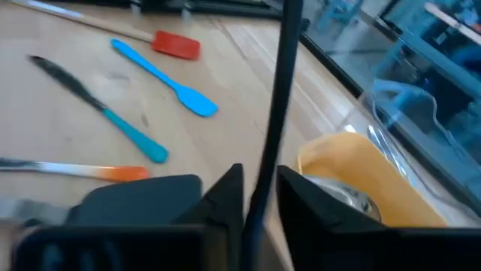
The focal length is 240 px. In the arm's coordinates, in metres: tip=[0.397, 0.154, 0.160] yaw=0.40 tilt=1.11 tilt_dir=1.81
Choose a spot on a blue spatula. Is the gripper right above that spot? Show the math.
Blue spatula: pixel (165, 79)
Where the gripper would land: (194, 268)
Offset right in the image: about -0.079 m
Offset up in the image: about 0.259 m
Image right, in the arm's axes = (cos(yaw), sin(yaw)) = (cos(0.40), sin(0.40)) = (0.921, 0.389)
Image up, in the arm's axes = (-sin(yaw), cos(yaw)) = (-0.389, 0.921)
Move = offset right * image right + offset up * image up = -0.079 * (0.921, 0.389) + 0.259 * (-0.389, 0.921) = (-0.174, 0.208) m
Target = tip + move = (0.397, 0.154) + (-0.174, 0.208) = (0.223, 0.362) m
Length of the move = sqrt((-0.174)^2 + 0.208^2) = 0.271 m
Lined up (within 0.02 m)? 0.271 >= 0.02, so no
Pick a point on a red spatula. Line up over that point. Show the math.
Red spatula: pixel (176, 45)
Where the gripper would land: (194, 268)
Offset right in the image: about -0.080 m
Offset up in the image: about 0.358 m
Image right, in the arm's axes = (cos(yaw), sin(yaw)) = (cos(0.40), sin(0.40)) = (0.921, 0.389)
Image up, in the arm's axes = (-sin(yaw), cos(yaw)) = (-0.389, 0.921)
Move = offset right * image right + offset up * image up = -0.080 * (0.921, 0.389) + 0.358 * (-0.389, 0.921) = (-0.213, 0.299) m
Target = tip + move = (0.397, 0.154) + (-0.213, 0.299) = (0.184, 0.453) m
Length of the move = sqrt((-0.213)^2 + 0.299^2) = 0.367 m
Lined up before the move (within 0.02 m)? 0.367 >= 0.02, so no
